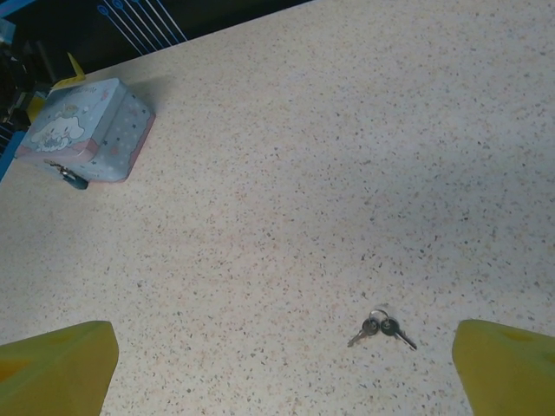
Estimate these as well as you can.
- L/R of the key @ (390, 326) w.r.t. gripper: Right.
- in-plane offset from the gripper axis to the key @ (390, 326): Right by 0.08 m; down by 0.12 m.
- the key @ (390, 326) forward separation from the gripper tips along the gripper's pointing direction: 0.13 m.
